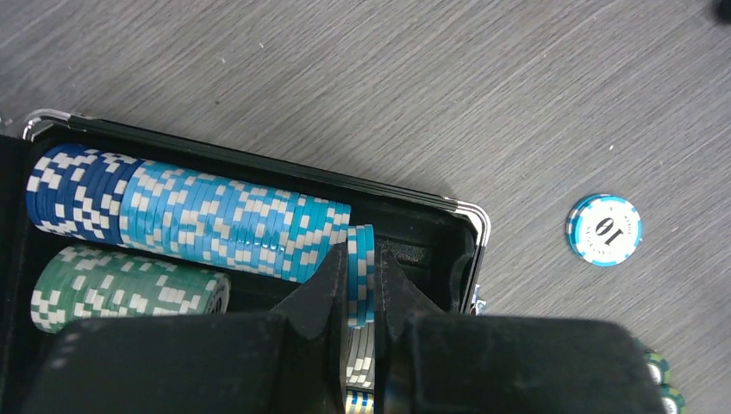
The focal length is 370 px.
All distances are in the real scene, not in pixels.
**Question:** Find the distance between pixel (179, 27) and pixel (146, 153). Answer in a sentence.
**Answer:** The distance from pixel (179, 27) to pixel (146, 153) is 7.1cm.

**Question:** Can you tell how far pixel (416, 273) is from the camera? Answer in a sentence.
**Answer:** Measured from the camera, pixel (416, 273) is 19.8cm away.

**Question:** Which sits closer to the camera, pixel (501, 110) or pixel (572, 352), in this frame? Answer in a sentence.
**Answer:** Between pixel (501, 110) and pixel (572, 352), the one closer to the camera is pixel (572, 352).

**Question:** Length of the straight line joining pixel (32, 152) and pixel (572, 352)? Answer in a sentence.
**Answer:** The distance separating pixel (32, 152) and pixel (572, 352) is roughly 19.6cm.

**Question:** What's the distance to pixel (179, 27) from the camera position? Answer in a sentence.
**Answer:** Relative to the camera, pixel (179, 27) sits at a depth of 18.5cm.

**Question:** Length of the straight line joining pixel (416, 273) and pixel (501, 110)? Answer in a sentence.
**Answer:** The distance from pixel (416, 273) to pixel (501, 110) is 9.9cm.

